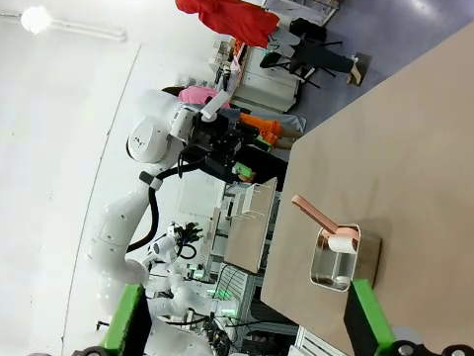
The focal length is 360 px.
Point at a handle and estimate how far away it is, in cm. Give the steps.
Location: (307, 208)
Endpoints: (294, 197), (336, 231)
Size in pixels = sqrt((336 - 294)^2 + (231 - 197)^2) = 54 px
True size ≈ 10.6 cm
Distance from the camera = focal length * true size / size in pixels = 360 * 10.6 / 54 = 70.7 cm
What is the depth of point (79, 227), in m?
4.835
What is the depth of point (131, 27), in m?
4.922
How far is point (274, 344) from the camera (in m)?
2.390
